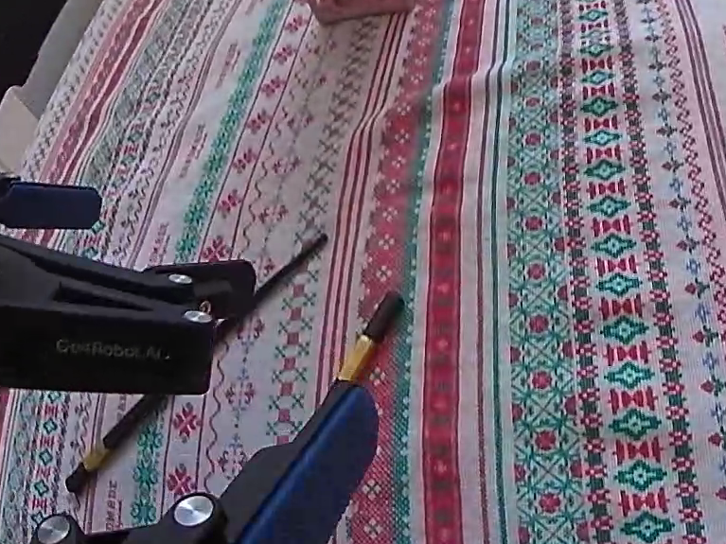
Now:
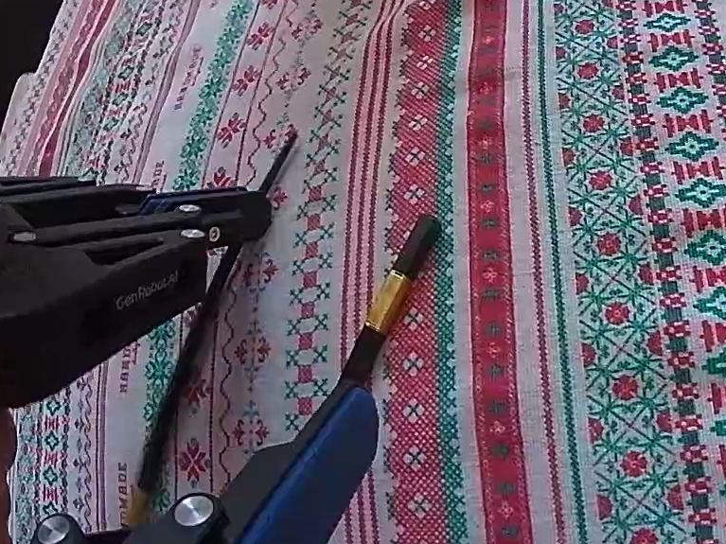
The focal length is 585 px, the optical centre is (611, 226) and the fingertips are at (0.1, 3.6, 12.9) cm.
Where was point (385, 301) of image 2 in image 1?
[355, 360]
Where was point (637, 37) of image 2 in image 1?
[576, 150]
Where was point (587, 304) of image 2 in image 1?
[518, 371]
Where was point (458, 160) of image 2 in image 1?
[422, 248]
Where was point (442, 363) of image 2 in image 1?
[398, 413]
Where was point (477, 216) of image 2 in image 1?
[434, 295]
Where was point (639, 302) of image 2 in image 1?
[560, 371]
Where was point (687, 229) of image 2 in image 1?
[603, 314]
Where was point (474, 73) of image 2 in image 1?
[439, 175]
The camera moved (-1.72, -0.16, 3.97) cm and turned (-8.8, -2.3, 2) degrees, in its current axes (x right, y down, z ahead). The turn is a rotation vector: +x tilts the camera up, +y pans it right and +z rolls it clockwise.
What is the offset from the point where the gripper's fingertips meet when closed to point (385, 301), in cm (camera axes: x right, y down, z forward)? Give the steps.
Match in image 1: (355, 360)
Lens distortion: too large to triangulate
Estimated depth ≈ 17.7 cm
Right of the camera ≈ -7.3 cm
Down from the camera ≈ 2.4 cm
Offset = (right, down, depth) − fingertips = (-7.3, 2.4, 17.7) − (0.1, 3.6, 12.9) = (-7.4, -1.2, 4.8) cm
If I closed now, would that point be between the fingertips? no
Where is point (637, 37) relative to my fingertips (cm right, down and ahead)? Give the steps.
Match in image 1: (576, 150)
Lens distortion: small
Without the rotation = (576, 150) rotated by (8.8, 2.3, -2) degrees = (594, 57)
Disparity in x = 594 − 637 = -43 px
Pixels from centre = 594 − 611 = -17 px
Depth = (focal length × move right − pixels from centre × move ahead) ÷ disparity = (585 × (-1.72) − (-17) × 3.97) ÷ (-43) = (-1006.2 − (-67.49)) ÷ (-43) = -938.71 ÷ (-43) = 21.8 cm
Right of the camera ≈ 1.0 cm
Down from the camera ≈ -7.4 cm
Offset = (right, down, depth) − fingertips = (1.0, -7.4, 21.8) − (0.1, 3.6, 12.9) = (0.9, -11.0, 8.9) cm
If I closed now, would that point be between the fingertips? no
